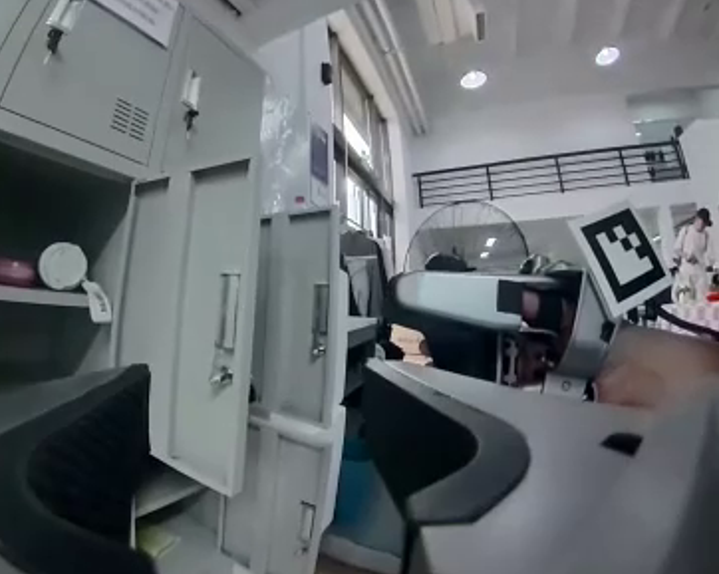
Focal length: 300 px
- Tell me which of the point at <386, 12> and the handle located at <229, 314> is more distant from the lens.
a: the point at <386, 12>
b: the handle located at <229, 314>
- a
- Tell me the distance from the viewpoint to the point at <199, 281>.
a: 2.4 inches
b: 7.7 inches
c: 4.3 inches
d: 13.8 inches
- d
- How far away does the point at <406, 96> sit from the point where this was shot?
a: 124.1 inches
b: 207.8 inches
c: 74.2 inches
d: 44.3 inches
- b
